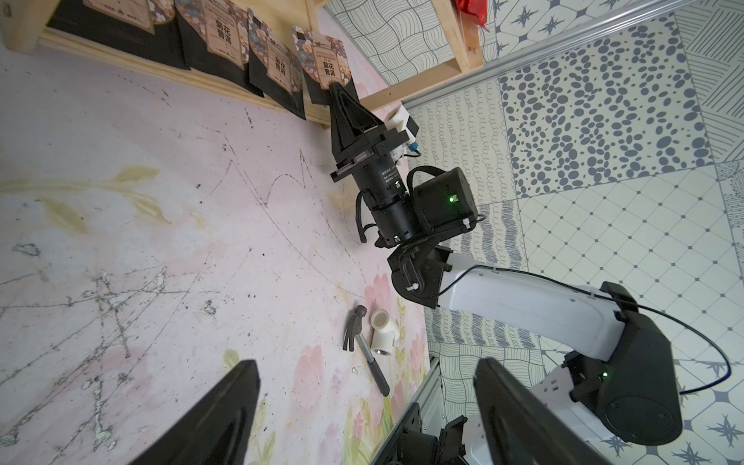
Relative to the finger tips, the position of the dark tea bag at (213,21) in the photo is higher.
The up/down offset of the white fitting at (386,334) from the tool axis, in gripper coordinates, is 25.8cm down.
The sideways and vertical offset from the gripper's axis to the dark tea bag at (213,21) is 13.7cm left and 13.6cm up.
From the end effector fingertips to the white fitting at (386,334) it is 36.0cm.
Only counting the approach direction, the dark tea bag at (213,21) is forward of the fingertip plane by 22.3cm.
